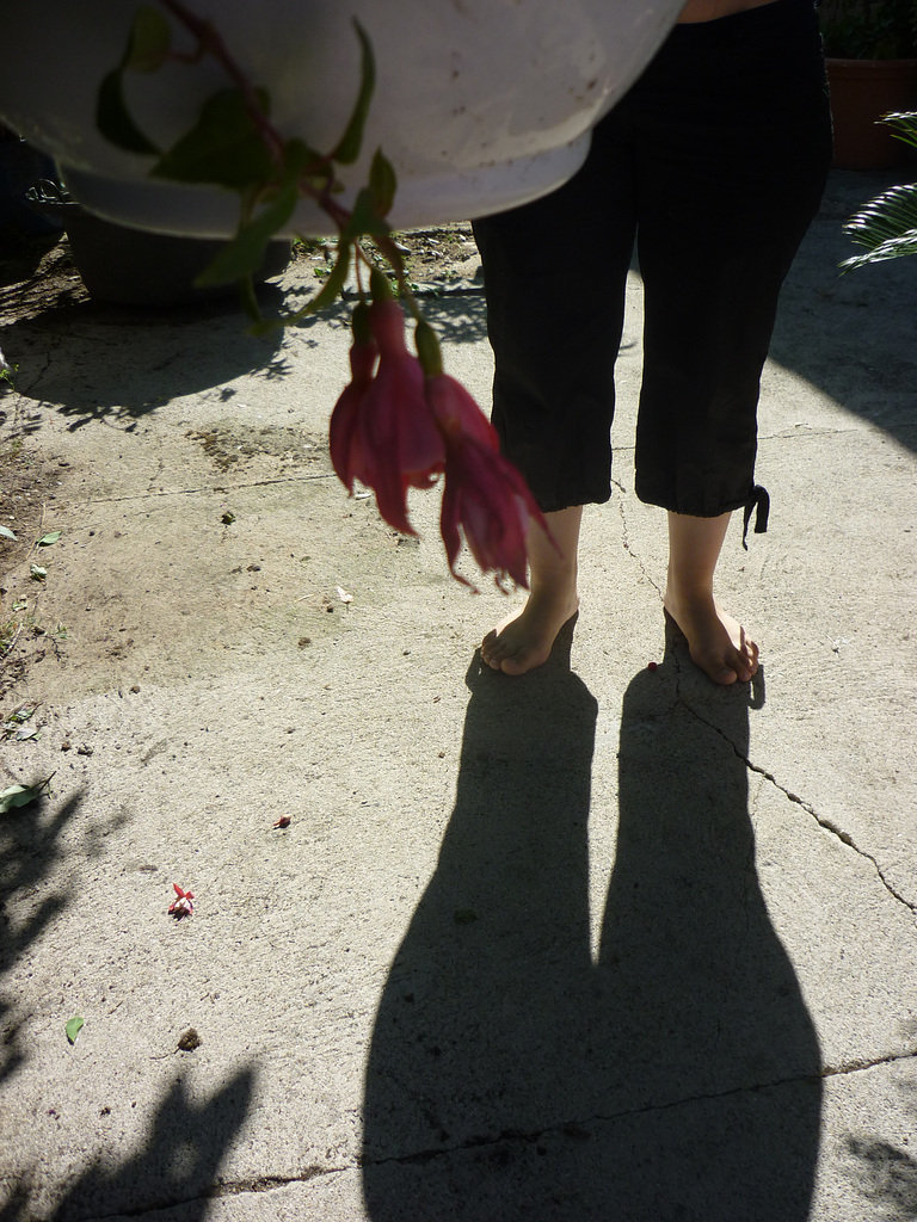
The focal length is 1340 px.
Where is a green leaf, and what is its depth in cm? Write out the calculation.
Pixel: (361, 105)
Endpoints: (348, 164), (365, 32)
Size in the image = √((365 − 348)² + (164 − 32)²) = 133 px
Real size ≈ 3.5 cm
Distance from the camera = focal length × real size / size in the image = 1340 × 3.5 / 133 = 35.3 cm
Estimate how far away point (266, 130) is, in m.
0.352
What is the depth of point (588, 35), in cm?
37.6
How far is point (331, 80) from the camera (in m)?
0.357
